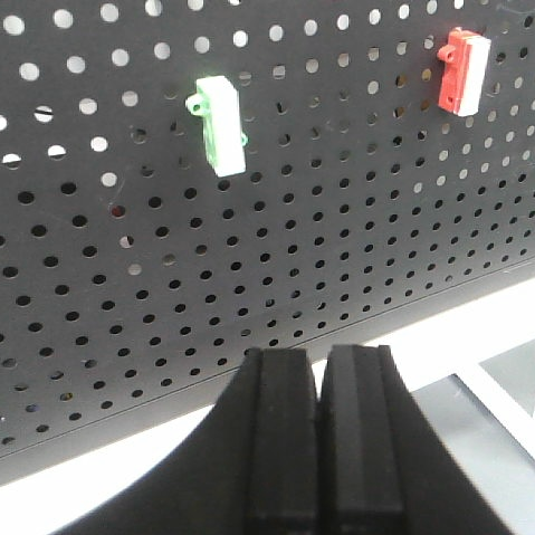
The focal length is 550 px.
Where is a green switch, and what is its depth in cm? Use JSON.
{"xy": [221, 123], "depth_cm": 21.9}
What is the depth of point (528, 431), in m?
1.247
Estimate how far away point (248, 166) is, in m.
0.255
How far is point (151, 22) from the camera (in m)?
0.209
